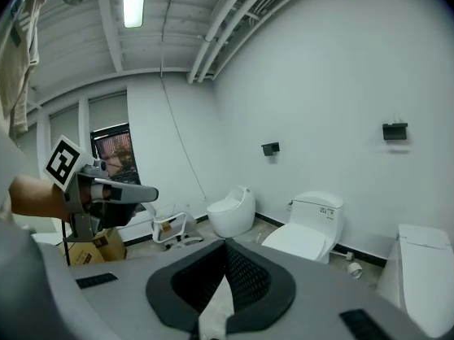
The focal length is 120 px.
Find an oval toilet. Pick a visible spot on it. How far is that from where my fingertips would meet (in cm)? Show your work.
Where the fingertips would meet: pixel (218, 236), depth ≈ 10.7 cm
Oval toilet: pixel (233, 211), depth ≈ 144.7 cm
Ahead = object depth - fingertip depth = 144.7 - 10.7 = 134.0 cm
Right of the fingertips ≈ 9.9 cm
Down from the fingertips ≈ 33.8 cm
Straight-line distance = sqrt(ahead^2 + right^2 + down^2) = sqrt(134.0^2 + 9.9^2 + 33.8^2) = 138.6 cm
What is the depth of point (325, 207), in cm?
70.6
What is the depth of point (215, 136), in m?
2.14
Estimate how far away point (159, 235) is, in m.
1.08
